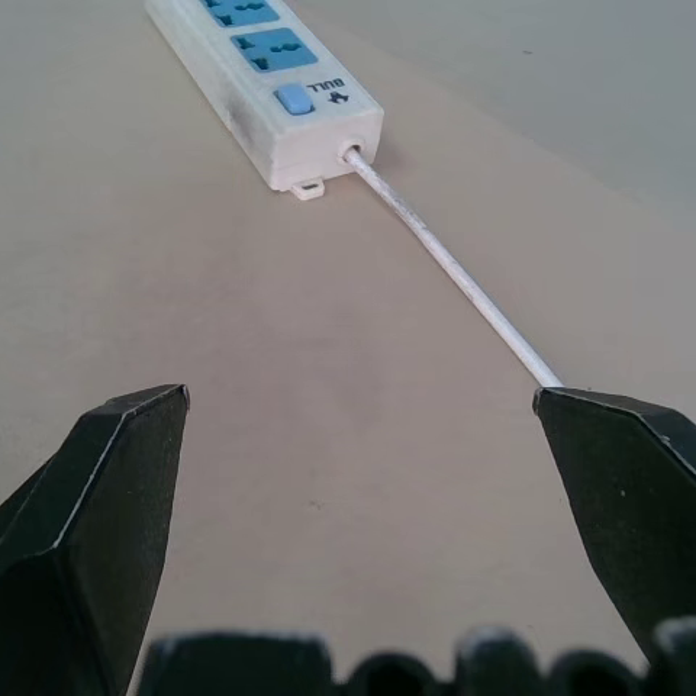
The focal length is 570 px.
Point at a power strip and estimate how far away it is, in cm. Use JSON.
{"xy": [287, 100], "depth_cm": 25.5}
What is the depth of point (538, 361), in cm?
23.5
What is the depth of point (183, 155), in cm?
29.4
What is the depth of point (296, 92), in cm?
25.9
